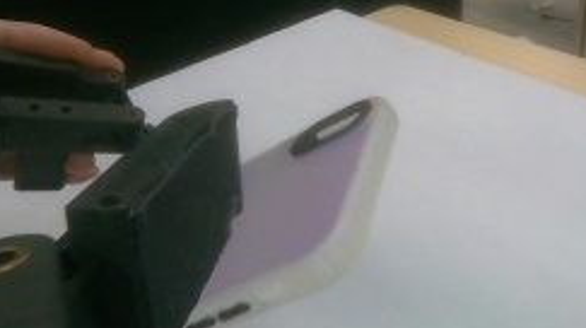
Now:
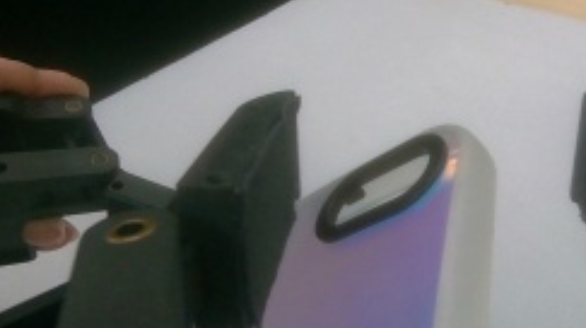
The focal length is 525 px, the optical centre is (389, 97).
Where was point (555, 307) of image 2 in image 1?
[477, 306]
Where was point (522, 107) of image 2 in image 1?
[468, 144]
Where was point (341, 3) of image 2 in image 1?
[317, 41]
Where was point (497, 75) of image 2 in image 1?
[450, 116]
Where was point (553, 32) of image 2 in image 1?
[502, 83]
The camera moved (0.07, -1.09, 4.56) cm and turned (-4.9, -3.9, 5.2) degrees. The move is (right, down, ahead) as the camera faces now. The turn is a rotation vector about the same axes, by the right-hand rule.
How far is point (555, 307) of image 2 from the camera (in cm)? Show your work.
Match in image 1: (477, 306)
Lens distortion: small
With the camera's turn undone = (477, 306) rotated by (4.9, 3.9, -5.2) degrees = (527, 248)
Parallax in y = 248 − 307 = -59 px
Pixels from centre = 248 − 97 = 151 px
Depth = (focal length × move down − pixels from centre × move ahead) ÷ parallax = (525 × (-1.09) − 151 × 4.56) ÷ (-59) = (-572.25 − 688.56) ÷ (-59) = -1260.81 ÷ (-59) = 21.4 cm
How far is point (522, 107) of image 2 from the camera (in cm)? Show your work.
Match in image 1: (468, 144)
Lens distortion: small
With the camera's turn undone = (468, 144) rotated by (4.9, 3.9, -5.2) degrees = (507, 90)
Parallax in y = 90 − 107 = -17 px
Pixels from centre = 90 − 97 = -7 px
Depth = (focal length × move down − pixels from centre × move ahead) ÷ parallax = (525 × (-1.09) − (-7) × 4.56) ÷ (-17) = (-572.25 − (-31.92)) ÷ (-17) = -540.33 ÷ (-17) = 31.8 cm
